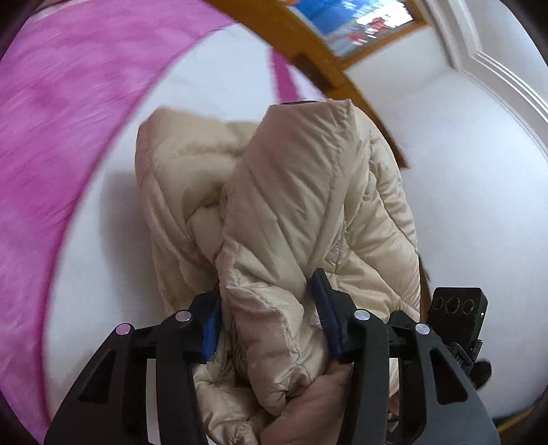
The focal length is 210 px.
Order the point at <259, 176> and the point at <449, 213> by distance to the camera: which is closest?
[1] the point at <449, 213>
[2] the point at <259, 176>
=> 2
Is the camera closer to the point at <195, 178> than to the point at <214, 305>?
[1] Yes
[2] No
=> 2
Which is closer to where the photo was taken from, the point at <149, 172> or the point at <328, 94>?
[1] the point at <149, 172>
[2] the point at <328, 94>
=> 1
